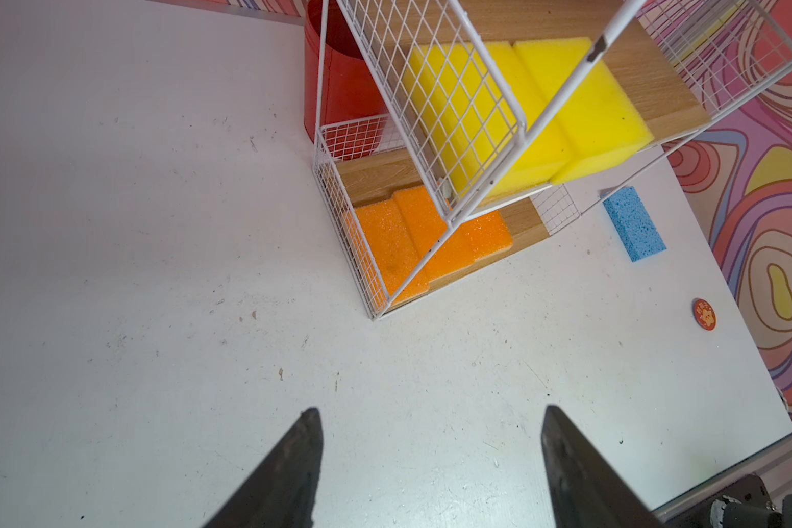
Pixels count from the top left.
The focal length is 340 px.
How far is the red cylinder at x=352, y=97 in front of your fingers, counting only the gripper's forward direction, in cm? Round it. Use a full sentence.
Counting only the direction the gripper points, the red cylinder at x=352, y=97 is ahead of the jaw tips by 34 centimetres.
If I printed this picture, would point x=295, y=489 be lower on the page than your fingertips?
Yes.
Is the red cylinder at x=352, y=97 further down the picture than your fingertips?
No.
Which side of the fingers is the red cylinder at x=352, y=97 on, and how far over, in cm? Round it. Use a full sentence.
The lateral move that lines the hand up with the red cylinder at x=352, y=97 is 8 centimetres left.
